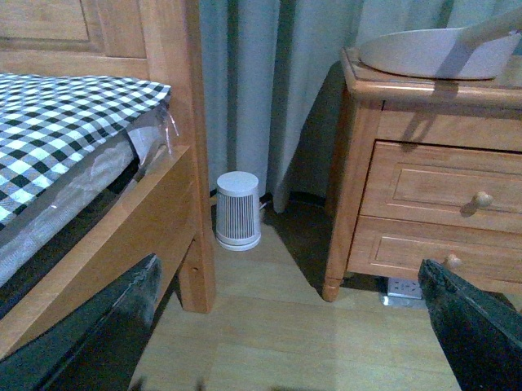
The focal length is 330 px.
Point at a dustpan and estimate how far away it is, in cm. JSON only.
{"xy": [477, 50], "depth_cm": 46.6}
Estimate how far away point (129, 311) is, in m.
0.080
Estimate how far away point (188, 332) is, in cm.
69.9
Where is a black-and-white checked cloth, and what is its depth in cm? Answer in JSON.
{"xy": [55, 118], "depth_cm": 29.8}
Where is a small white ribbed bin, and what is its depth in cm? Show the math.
Location: (238, 228)
Endpoints: (238, 171), (238, 250)
Size in pixels = 250 - 171 = 79 px
Physical size ≈ 22.3 cm
Distance from the camera = focal length * physical size / size in pixels = 330 * 22.3 / 79 = 93.2 cm
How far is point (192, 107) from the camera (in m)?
0.470
